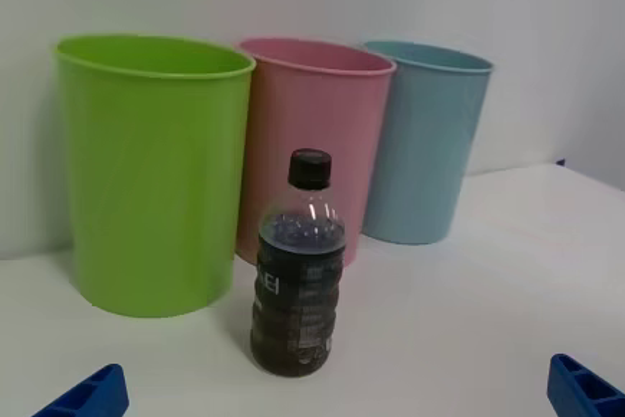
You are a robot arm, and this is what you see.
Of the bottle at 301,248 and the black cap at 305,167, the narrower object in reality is the black cap.
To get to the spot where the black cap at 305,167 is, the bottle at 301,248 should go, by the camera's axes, 0 cm to the right, 6 cm up and 1 cm back.
